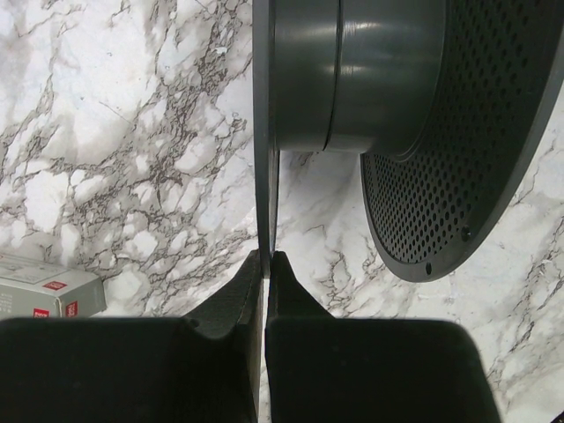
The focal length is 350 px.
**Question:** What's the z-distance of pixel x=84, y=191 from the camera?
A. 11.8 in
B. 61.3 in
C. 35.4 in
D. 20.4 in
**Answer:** A

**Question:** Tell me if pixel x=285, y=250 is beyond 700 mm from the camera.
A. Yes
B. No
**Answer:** B

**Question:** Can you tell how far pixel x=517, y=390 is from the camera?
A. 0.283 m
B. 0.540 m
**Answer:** A

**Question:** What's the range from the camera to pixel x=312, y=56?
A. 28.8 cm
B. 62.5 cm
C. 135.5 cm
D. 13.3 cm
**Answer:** D

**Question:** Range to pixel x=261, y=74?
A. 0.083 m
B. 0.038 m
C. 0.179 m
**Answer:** A

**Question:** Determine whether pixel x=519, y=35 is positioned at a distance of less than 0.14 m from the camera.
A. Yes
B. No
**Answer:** A

